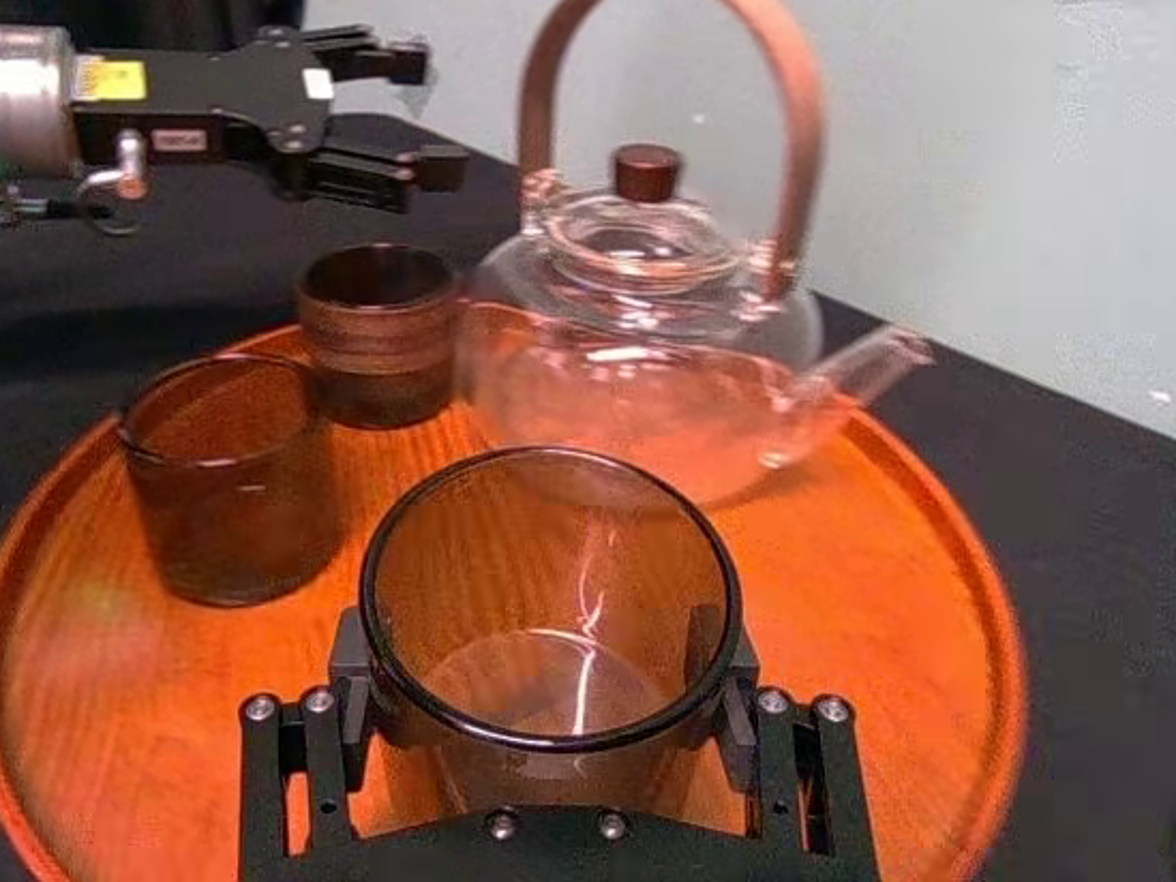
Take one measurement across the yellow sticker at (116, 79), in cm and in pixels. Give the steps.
Real span ~ 2.4 cm
Endpoints: (78, 79), (144, 79)
Apparent span = 144 - 78 = 66 px
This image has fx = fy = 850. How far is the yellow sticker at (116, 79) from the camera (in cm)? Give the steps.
Depth = focal length * real span / apparent span = 850 * 2.4 / 66 = 30.9 cm
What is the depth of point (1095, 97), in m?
0.370
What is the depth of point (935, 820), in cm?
21.2
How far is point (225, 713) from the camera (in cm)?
23.9
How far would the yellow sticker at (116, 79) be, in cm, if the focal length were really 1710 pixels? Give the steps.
Depth = focal length * real span / apparent span = 1710 * 2.4 / 66 = 62.2 cm
